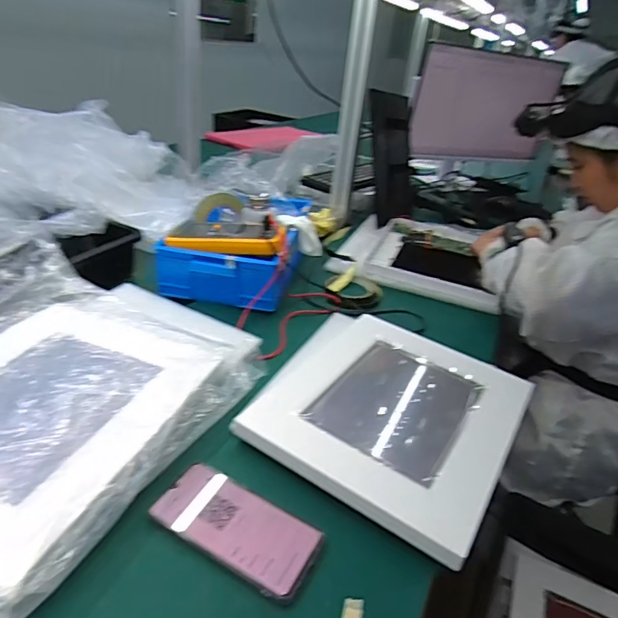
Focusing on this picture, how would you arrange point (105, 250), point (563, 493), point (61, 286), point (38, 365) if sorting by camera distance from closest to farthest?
1. point (38, 365)
2. point (61, 286)
3. point (105, 250)
4. point (563, 493)

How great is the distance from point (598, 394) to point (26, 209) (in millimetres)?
1006

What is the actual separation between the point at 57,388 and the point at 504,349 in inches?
30.78

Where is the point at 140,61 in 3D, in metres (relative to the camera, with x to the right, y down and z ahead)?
(-0.397, -0.583, 1.128)

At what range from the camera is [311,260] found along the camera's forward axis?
91.2 centimetres

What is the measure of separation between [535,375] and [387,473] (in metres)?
0.58

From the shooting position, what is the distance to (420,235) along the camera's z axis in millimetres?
1064

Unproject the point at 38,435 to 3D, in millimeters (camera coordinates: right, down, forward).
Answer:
(-250, 117, 442)

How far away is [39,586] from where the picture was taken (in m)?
0.34

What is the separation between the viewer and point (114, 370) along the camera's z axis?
20.91 inches

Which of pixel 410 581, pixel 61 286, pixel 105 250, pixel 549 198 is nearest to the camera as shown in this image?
pixel 410 581

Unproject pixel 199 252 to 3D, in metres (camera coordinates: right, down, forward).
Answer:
(-0.162, -0.085, 0.711)

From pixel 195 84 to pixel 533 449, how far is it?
109.2cm

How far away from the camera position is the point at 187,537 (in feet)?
1.34

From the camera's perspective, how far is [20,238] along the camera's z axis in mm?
652

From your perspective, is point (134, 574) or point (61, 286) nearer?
point (134, 574)

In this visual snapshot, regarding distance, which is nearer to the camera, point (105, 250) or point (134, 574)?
point (134, 574)

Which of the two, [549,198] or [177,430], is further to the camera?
[549,198]

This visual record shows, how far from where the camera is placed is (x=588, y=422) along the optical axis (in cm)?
83.7

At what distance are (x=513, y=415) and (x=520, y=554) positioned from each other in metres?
0.47

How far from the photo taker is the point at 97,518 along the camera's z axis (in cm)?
38.0

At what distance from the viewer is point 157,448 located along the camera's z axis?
44.3 centimetres

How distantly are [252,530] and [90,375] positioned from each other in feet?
0.80
